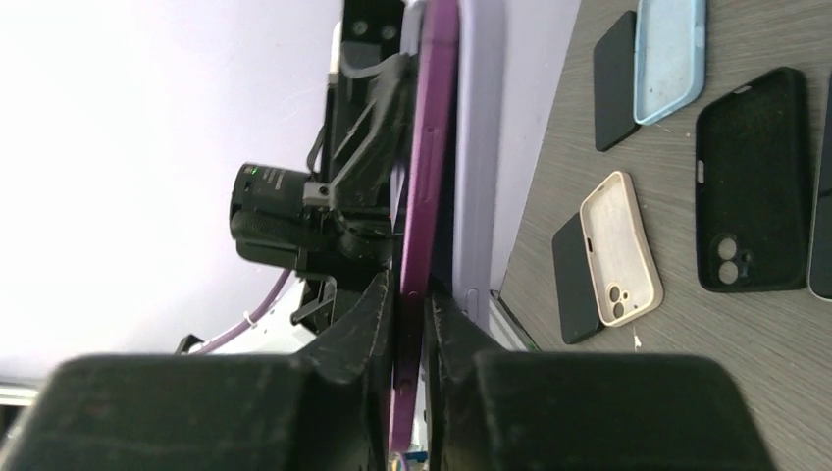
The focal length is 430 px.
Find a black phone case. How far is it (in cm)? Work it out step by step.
Position in the image: (753, 125)
Edges: (753, 79), (753, 290)
Size in pixels = 290 − 79 = 211 px
Physical size ≈ 15.4 cm
Depth = focal length × physical size / size in pixels = 430 × 15.4 / 211 = 31.4 cm
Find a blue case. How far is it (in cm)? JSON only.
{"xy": [668, 82], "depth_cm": 39.3}
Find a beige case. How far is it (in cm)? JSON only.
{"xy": [622, 265], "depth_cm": 41.4}
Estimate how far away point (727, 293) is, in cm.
30.4
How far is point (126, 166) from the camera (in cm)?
64.2
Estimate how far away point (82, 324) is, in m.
0.70
